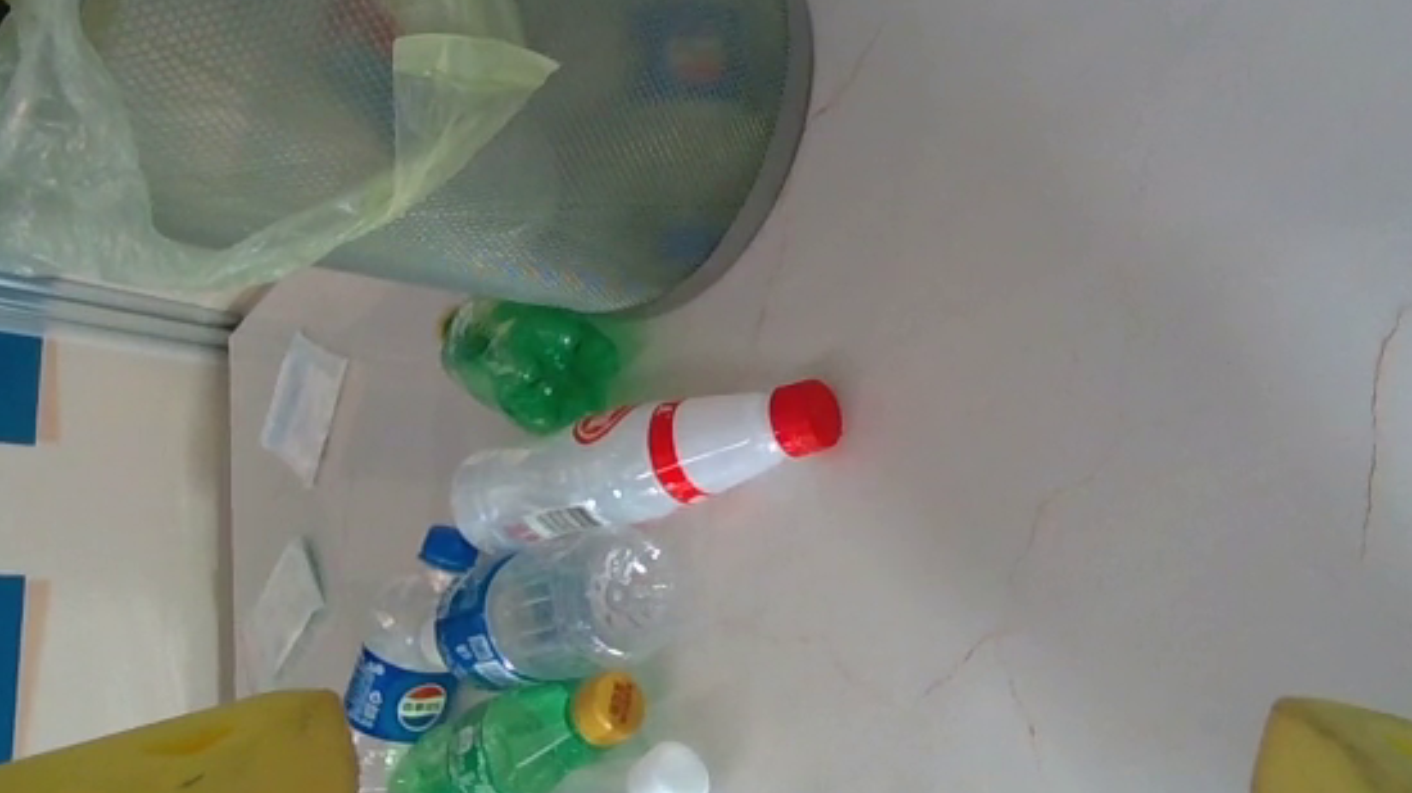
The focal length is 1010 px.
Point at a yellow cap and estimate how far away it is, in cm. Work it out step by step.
Pixel: (609, 707)
Endpoints: (571, 709), (643, 709)
Apparent size = 643 - 571 = 72 px
True size ~ 3.1 cm
Depth = focal length * true size / apparent size = 1010 * 3.1 / 72 = 43.5 cm
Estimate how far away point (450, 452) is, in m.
0.624
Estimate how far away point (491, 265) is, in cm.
42.3
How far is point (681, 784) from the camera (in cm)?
40.9
